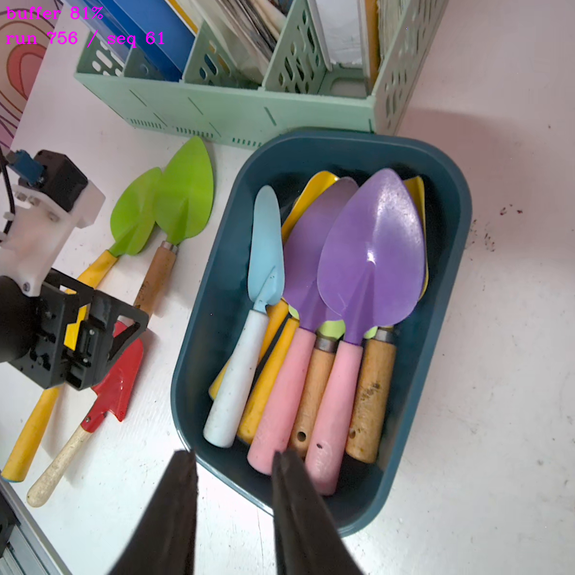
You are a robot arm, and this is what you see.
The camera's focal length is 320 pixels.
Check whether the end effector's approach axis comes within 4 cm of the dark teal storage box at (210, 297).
no
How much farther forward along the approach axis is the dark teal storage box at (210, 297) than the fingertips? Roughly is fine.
about 18 cm
